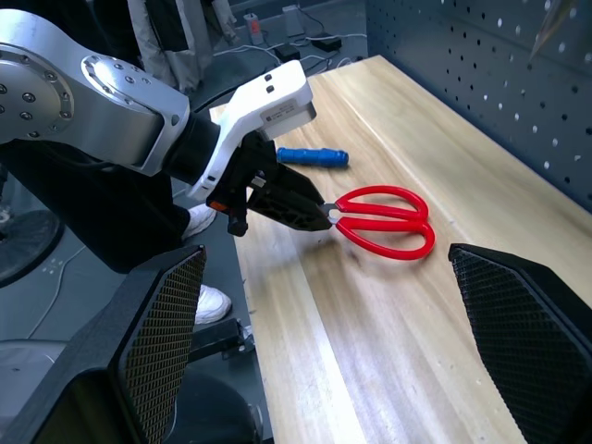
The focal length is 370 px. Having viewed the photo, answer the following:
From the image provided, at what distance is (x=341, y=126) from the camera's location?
468 millimetres

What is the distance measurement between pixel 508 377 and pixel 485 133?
40.2 centimetres

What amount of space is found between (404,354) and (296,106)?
18.8 centimetres

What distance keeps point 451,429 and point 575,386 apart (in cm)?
19.5

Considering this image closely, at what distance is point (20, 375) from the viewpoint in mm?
260

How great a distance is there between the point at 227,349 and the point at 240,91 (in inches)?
28.30

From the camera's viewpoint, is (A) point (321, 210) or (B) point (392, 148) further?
(B) point (392, 148)

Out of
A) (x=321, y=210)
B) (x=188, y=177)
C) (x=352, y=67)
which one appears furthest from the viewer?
(x=352, y=67)

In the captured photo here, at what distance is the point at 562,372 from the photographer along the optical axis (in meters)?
0.06

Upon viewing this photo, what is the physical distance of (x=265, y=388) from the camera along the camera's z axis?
26.5 cm

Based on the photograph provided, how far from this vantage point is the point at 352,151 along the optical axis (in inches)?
16.89

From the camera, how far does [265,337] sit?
0.29 m

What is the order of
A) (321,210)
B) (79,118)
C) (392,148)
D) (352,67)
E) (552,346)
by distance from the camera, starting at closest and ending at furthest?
(552,346)
(79,118)
(321,210)
(392,148)
(352,67)

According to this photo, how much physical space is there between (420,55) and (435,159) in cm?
19.9

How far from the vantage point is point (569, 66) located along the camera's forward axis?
286mm

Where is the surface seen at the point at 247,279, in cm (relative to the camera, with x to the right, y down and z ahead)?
(-4.1, 5.4, 33.4)

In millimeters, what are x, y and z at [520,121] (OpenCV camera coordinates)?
(225, -98, 355)

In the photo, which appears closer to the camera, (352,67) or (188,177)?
(188,177)

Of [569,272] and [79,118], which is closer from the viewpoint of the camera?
[79,118]

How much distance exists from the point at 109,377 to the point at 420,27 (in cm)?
54.7

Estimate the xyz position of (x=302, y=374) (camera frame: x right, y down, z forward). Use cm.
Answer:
(0.7, 11.3, 26.8)

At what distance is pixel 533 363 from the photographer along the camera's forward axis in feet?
0.22

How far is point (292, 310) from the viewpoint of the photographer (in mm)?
305
